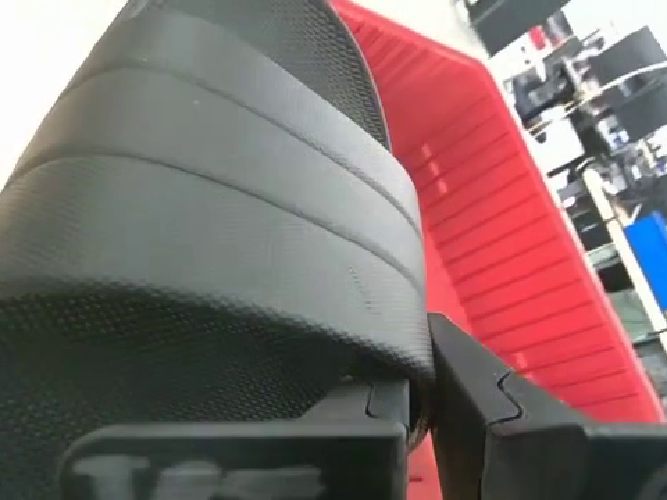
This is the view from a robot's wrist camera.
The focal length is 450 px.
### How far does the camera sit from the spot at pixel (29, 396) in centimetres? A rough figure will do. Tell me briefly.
9 centimetres or so.

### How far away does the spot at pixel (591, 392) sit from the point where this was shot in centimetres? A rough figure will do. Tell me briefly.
That's 58 centimetres.

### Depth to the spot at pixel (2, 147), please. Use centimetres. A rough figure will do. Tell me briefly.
37 centimetres, roughly.

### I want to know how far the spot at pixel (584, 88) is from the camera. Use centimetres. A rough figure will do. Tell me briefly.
That's 286 centimetres.

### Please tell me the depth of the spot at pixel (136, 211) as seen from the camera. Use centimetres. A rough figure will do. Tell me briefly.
It's about 7 centimetres away.

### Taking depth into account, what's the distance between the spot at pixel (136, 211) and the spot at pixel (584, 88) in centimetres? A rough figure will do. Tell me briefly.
Looks like 343 centimetres.

